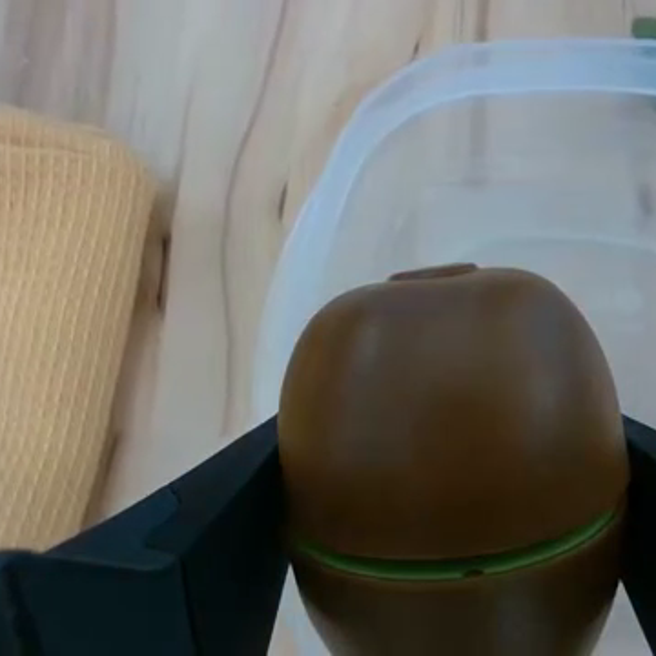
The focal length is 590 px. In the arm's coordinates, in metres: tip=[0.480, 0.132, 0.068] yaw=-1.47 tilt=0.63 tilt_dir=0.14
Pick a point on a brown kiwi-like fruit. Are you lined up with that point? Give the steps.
Brown kiwi-like fruit: at (449, 438)
Going straight down, the gripper lands at: (441, 437)
Error right in the image ≈ -0.001 m
Error up in the image ≈ -0.005 m
Image right, in the arm's axes = (cos(yaw), sin(yaw)) = (cos(-1.47), sin(-1.47)) = (0.101, -0.995)
Image up, in the arm's axes = (-sin(yaw), cos(yaw)) = (0.995, 0.101)
Move = error right · image right + error up · image up = -0.001 · (0.101, -0.995) + (-0.005) · (0.995, 0.101) = (-0.005, 0.000) m
Goal = tip + move = (0.480, 0.132) + (-0.005, 0.000) = (0.475, 0.132) m
Distance to move = √((-0.005)² + 0.000²) = 0.005 m
Lined up (within 0.02 m)? 0.005 < 0.02, so yes
